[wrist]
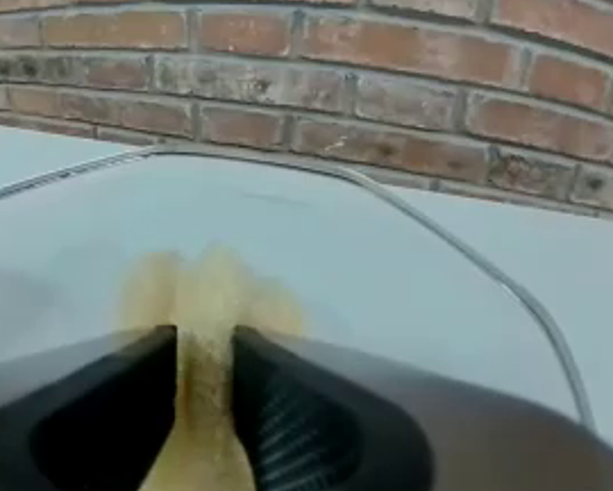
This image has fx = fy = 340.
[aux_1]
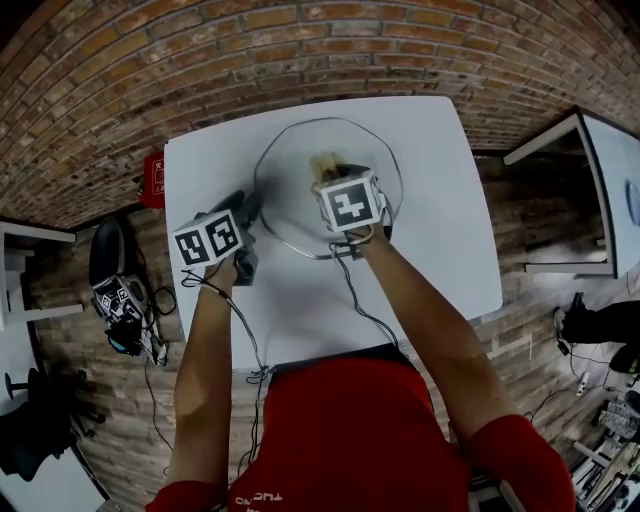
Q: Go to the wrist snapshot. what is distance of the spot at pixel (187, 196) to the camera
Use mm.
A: 269 millimeters
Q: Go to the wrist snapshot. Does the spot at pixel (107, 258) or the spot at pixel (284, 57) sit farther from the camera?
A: The spot at pixel (284, 57)
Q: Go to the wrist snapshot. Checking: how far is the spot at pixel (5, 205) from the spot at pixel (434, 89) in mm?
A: 449 millimeters
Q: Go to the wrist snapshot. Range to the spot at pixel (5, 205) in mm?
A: 226 millimeters
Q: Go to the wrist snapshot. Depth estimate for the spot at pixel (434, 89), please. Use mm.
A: 357 millimeters
